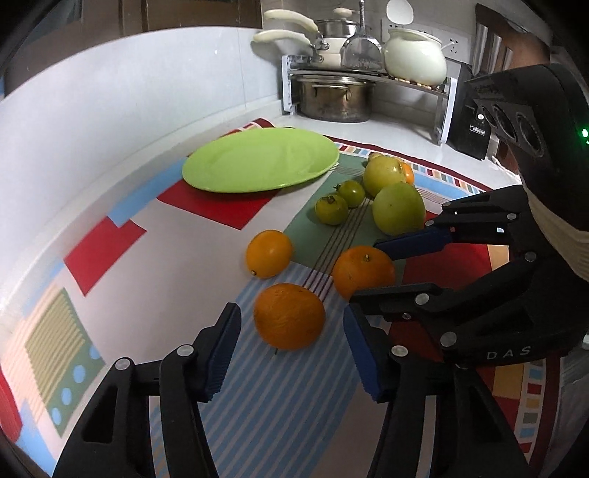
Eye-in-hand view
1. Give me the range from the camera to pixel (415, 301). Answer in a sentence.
The distance between the lens and pixel (415, 301) is 0.095 m.
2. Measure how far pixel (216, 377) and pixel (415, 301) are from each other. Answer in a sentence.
The estimated distance from pixel (415, 301) to pixel (216, 377) is 0.092 m.
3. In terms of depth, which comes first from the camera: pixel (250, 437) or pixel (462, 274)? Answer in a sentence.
Comparing how far pixel (250, 437) and pixel (462, 274) are from the camera, the nearer is pixel (250, 437).
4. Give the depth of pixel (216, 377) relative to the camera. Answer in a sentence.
Pixel (216, 377) lies at roughly 0.065 m from the camera.
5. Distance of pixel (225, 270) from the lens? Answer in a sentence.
In this image, the depth of pixel (225, 270) is roughly 0.177 m.
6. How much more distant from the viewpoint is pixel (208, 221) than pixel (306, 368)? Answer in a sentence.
The depth offset of pixel (208, 221) relative to pixel (306, 368) is 0.099 m.
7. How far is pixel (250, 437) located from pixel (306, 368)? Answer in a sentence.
The real-world distance between pixel (250, 437) and pixel (306, 368) is approximately 0.055 m.
